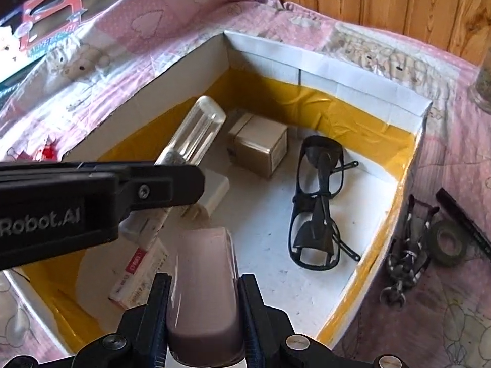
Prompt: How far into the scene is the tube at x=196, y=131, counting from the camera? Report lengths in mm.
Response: About 153 mm

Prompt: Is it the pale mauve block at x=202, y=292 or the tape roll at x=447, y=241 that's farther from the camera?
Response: The tape roll

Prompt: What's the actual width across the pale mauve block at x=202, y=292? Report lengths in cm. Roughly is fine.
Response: About 2 cm

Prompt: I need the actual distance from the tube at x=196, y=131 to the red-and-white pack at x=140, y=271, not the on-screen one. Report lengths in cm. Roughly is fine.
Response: About 15 cm

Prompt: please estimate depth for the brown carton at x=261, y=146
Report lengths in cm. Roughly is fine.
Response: About 30 cm

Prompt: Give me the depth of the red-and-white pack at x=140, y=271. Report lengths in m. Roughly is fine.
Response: About 0.26 m

